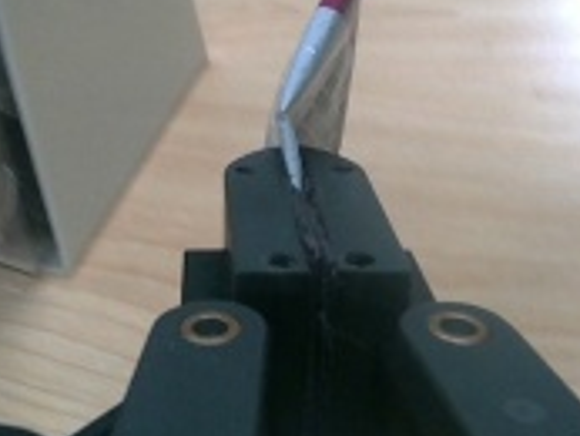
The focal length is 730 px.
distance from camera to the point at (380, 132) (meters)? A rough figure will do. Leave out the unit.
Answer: 0.27
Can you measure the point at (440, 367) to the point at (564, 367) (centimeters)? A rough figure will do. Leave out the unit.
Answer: 15
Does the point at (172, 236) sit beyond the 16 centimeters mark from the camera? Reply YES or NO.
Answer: YES
